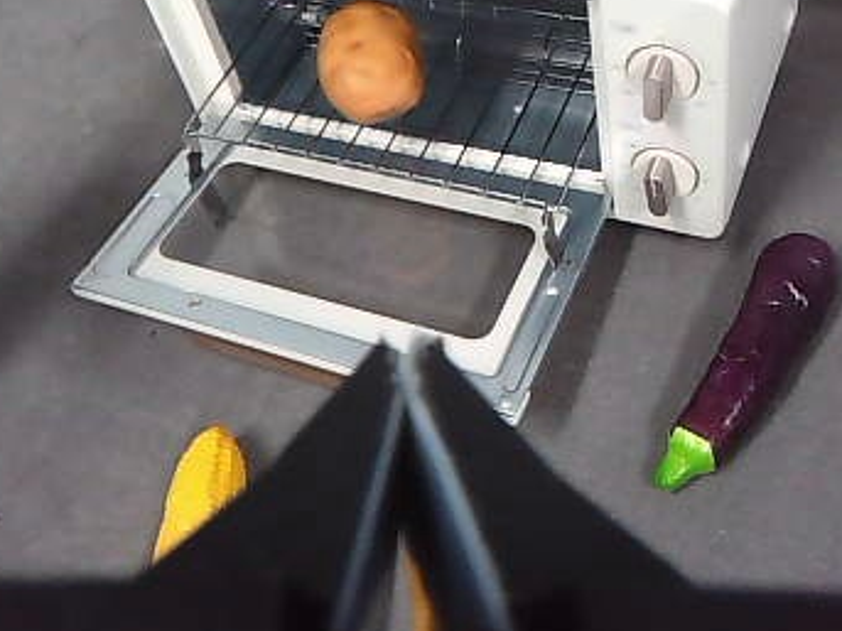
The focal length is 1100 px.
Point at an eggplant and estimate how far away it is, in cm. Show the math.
Location: (791, 290)
Edge pixels: (717, 351), (781, 383)
Span in pixels = √((781 − 717)² + (383 − 351)²) = 72 px
Actual span ≈ 3.6 cm
Depth = focal length × actual span / span in pixels = 1100 × 3.6 / 72 = 55.0 cm
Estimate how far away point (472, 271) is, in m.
0.68
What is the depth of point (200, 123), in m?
0.76
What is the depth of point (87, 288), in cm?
66.8
